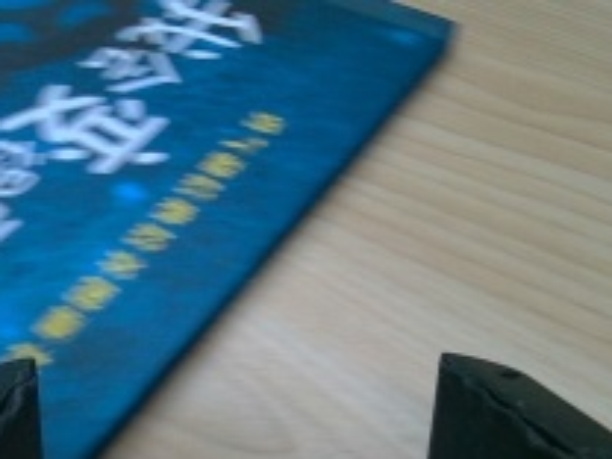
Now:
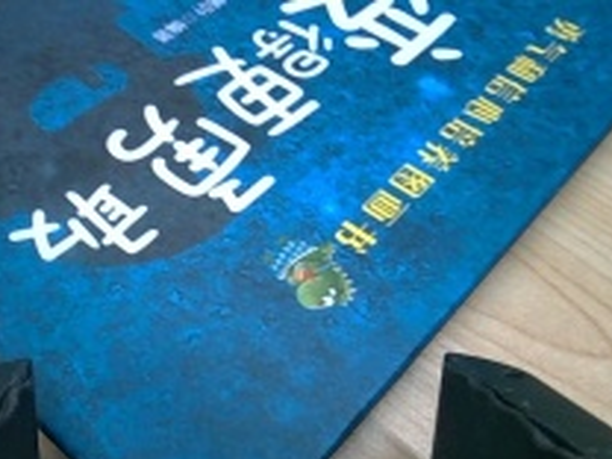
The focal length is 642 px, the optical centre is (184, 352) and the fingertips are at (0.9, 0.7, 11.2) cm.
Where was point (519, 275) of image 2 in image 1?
[201, 375]
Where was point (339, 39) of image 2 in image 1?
[50, 153]
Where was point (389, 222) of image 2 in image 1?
[68, 338]
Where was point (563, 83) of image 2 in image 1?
[255, 176]
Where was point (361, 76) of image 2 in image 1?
[64, 189]
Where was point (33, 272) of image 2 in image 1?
out of view
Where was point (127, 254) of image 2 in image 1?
out of view
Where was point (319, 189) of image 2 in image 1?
[1, 312]
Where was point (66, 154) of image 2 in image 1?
out of view
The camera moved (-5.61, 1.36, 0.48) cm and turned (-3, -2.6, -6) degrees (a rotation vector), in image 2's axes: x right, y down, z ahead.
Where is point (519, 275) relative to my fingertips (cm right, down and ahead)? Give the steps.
Same point in image 1: (201, 375)
Lens distortion: small
Without the rotation = (201, 375) rotated by (3, 2.6, 6) degrees = (229, 345)
Shift in x = 229 - 519 = -290 px
Pixels from centre = 229 - 184 = 45 px
Depth = (focal length * move right - pixels from centre * move ahead) / shift = (642 * (-5.61) - 45 * 0.48) / (-290) = (-3601.62 - 21.6) / (-290) = -3623.22 / (-290) = 12.5 cm
Right of the camera = (x - centre x) * depth / focal length = (519 - 184) * 12.5 / 642 = 6.5 cm
Down from the camera = (y - centre y) * depth / focal length = (275 - 352) * 12.5 / 642 = -1.5 cm
Offset = (right, down, depth) - fingertips = (6.5, -1.5, 12.5) - (0.9, 0.7, 11.2) = (5.6, -2.2, 1.3) cm
If I closed now, would that point be between the fingertips? no
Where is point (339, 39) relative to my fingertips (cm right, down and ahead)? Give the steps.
Same point in image 1: (50, 153)
Lens distortion: small
Without the rotation = (50, 153) rotated by (3, 2.6, 6) degrees = (101, 106)
Shift in x = 101 - 339 = -238 px
Pixels from centre = 101 - 184 = -83 px
Depth = (focal length * move right - pixels from centre * move ahead) / shift = (642 * (-5.61) - (-83) * 0.48) / (-238) = (-3601.62 - (-39.84)) / (-238) = -3561.78 / (-238) = 15.0 cm
Right of the camera = (x - centre x) * depth / focal length = (339 - 184) * 15.0 / 642 = 3.6 cm
Down from the camera = (y - centre y) * depth / focal length = (39 - 352) * 15.0 / 642 = -7.3 cm
Offset = (right, down, depth) - fingertips = (3.6, -7.3, 15.0) - (0.9, 0.7, 11.2) = (2.7, -8.0, 3.8) cm
If I closed now, would that point be between the fingertips? no
